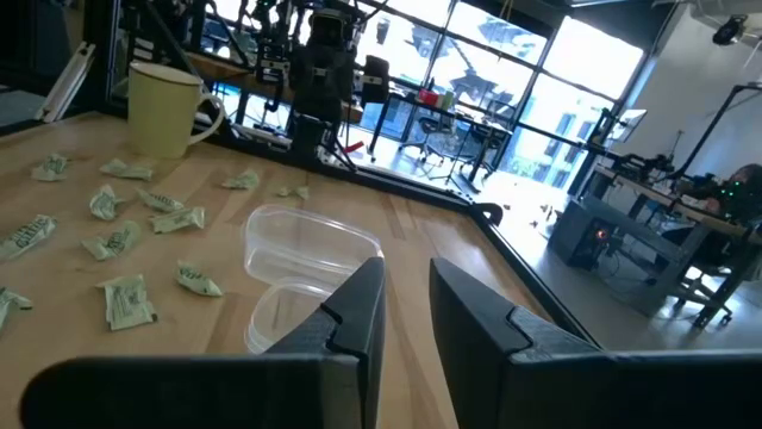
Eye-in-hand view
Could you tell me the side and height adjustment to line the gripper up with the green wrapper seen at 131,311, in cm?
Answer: 19.8 cm left, 11.6 cm down
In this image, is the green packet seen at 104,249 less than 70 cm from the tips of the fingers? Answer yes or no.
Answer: yes
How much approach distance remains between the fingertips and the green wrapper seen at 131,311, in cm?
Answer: 14.9 cm
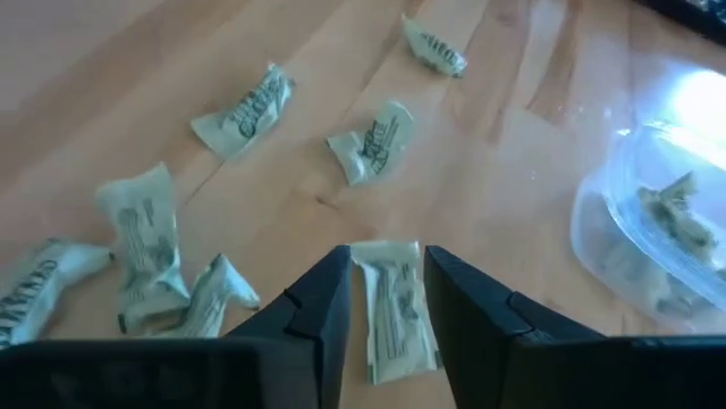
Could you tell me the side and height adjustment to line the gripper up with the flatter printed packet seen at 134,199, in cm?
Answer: 9.5 cm left, 0.9 cm up
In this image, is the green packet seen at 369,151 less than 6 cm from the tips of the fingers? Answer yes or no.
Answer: no
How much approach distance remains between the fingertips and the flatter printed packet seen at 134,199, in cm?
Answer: 3.2 cm
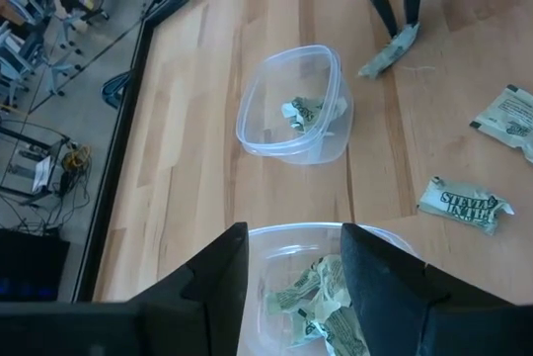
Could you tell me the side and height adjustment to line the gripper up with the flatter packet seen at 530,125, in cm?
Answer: 14.3 cm right, 2.3 cm up
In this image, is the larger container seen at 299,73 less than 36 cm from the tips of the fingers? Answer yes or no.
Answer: yes
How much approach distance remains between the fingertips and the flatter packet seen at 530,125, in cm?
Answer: 8.7 cm
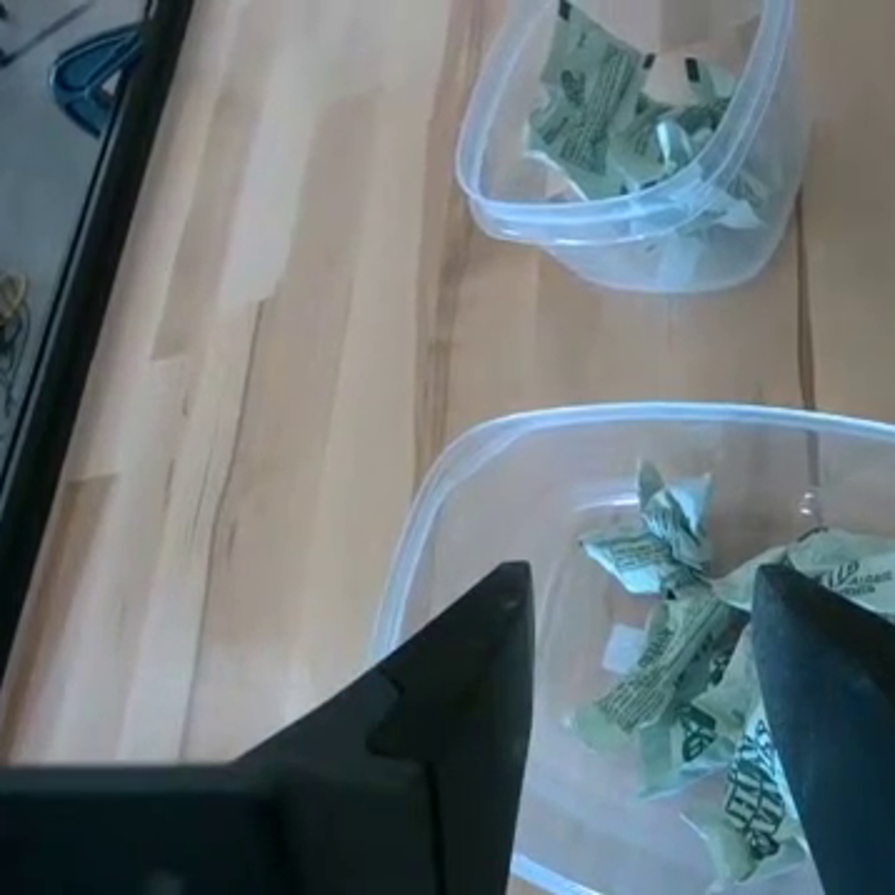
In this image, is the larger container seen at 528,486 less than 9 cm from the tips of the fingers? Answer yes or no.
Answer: no
